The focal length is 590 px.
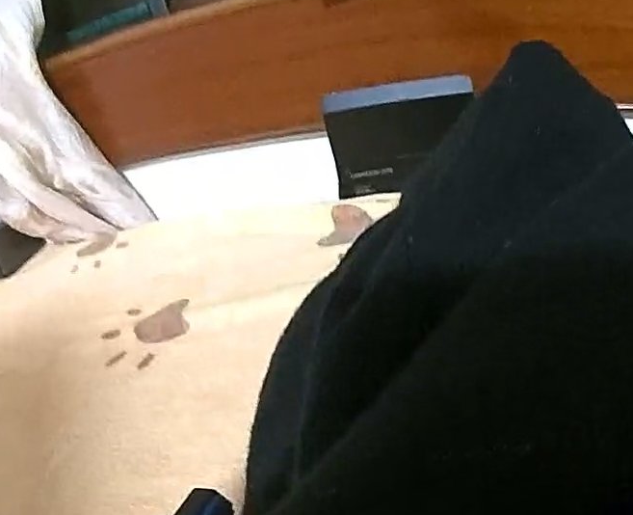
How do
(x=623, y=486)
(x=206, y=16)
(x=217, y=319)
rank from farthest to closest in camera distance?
(x=206, y=16)
(x=217, y=319)
(x=623, y=486)

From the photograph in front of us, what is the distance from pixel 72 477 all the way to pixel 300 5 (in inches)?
12.43

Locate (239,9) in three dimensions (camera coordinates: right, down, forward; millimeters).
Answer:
(-60, -175, 394)

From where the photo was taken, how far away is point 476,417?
0.329ft

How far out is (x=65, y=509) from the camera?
24.1 cm

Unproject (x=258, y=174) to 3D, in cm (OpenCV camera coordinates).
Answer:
(-4.7, -6.6, 46.7)

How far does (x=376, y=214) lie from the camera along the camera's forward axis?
1.278ft

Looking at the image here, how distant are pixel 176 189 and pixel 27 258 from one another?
0.166m

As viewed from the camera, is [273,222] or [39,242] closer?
[273,222]

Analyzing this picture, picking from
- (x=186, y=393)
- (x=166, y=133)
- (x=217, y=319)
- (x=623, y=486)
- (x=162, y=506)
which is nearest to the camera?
(x=623, y=486)

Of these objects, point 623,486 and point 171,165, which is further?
point 171,165

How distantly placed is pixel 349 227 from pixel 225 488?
20.8 centimetres

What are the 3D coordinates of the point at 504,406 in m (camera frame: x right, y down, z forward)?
(0.033, 0.026, 0.099)

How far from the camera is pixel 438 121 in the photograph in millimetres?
373

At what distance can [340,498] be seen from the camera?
0.101 meters

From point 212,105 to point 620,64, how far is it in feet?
0.964

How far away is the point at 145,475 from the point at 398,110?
0.261 meters

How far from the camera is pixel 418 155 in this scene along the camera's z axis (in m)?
0.394

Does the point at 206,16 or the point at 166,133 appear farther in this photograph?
the point at 166,133

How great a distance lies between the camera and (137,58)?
1.445ft

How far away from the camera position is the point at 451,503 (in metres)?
0.096

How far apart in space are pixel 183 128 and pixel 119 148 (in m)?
0.072

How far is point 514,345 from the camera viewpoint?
0.103m
